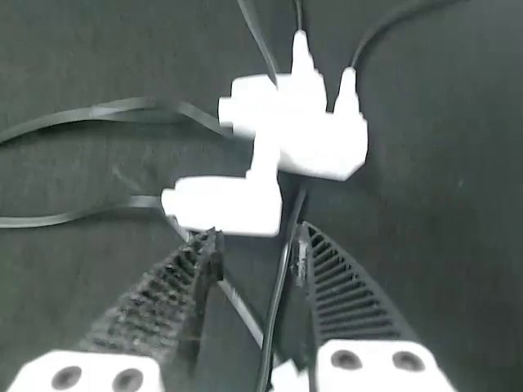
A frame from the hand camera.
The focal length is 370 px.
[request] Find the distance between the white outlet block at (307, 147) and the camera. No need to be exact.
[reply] Looks like 18cm.
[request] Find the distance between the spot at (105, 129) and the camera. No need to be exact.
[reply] Looks like 21cm.
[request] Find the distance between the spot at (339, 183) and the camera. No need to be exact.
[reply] Looks like 20cm.
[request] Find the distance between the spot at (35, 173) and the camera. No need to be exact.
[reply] Looks like 20cm.
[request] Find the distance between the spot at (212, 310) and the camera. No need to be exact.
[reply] Looks like 19cm.
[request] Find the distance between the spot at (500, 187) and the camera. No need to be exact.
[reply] Looks like 20cm.
